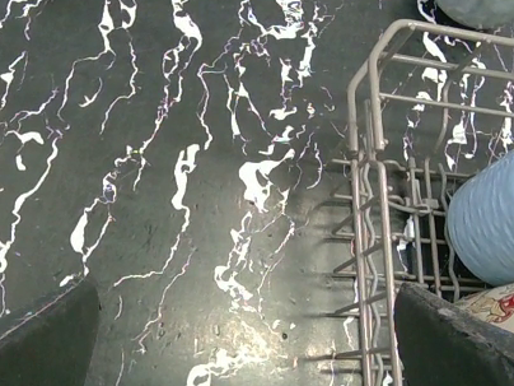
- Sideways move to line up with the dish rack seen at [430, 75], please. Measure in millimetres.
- Right 158 millimetres
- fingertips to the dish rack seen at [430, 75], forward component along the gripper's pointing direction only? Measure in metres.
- 0.30 metres
